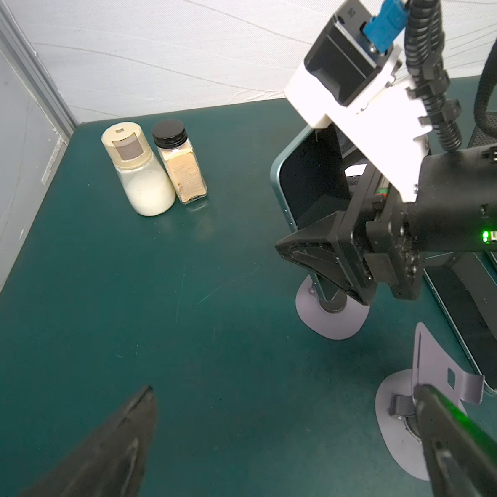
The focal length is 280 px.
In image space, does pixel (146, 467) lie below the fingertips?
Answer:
Yes.
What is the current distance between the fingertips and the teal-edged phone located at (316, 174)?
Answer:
6.1 inches.
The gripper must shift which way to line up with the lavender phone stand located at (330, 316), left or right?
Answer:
Right.
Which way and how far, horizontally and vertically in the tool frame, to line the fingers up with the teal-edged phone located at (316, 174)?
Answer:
Right 1.1 inches, up 1.4 inches.
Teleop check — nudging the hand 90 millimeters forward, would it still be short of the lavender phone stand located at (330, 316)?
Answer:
Yes.
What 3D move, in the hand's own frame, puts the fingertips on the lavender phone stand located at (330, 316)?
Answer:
Right 2.3 inches, down 5.0 inches, forward 7.5 inches.
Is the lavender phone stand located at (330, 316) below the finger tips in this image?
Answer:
No.
